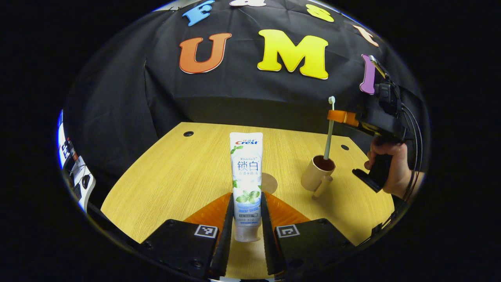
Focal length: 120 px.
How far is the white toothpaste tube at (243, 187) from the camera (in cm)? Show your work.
Physical span ≈ 2.9 cm
Opposite edges: (232, 187), (261, 187)
Span in pixels = 261 - 232 = 29 px
Depth = focal length × physical span / span in pixels = 120 × 2.9 / 29 = 12.0 cm
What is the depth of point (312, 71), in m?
0.430
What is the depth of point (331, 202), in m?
0.246
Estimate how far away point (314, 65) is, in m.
0.412
